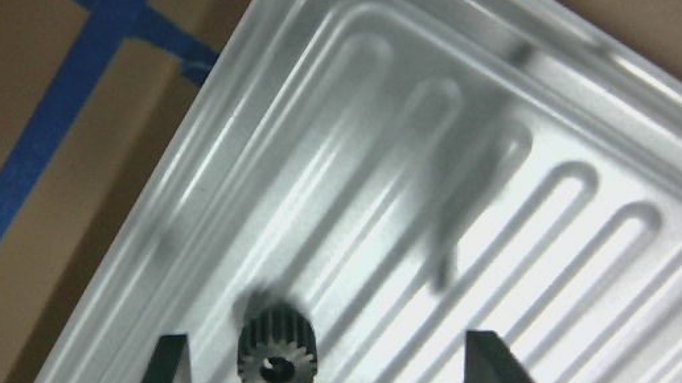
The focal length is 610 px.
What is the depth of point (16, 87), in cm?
15.8
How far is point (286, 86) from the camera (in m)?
0.152
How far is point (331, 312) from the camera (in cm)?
17.1
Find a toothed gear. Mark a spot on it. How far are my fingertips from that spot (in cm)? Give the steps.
Where the fingertips would meet: pixel (325, 359), depth ≈ 16.0 cm
Toothed gear: pixel (275, 353), depth ≈ 16.2 cm
Ahead = object depth - fingertip depth = 16.2 - 16.0 = 0.2 cm
Right of the fingertips ≈ -1.3 cm
Down from the fingertips ≈ -0.1 cm
Straight-line distance = √(ahead² + right² + down²) = √(0.2² + (-1.3)² + (-0.1)²) = 1.3 cm
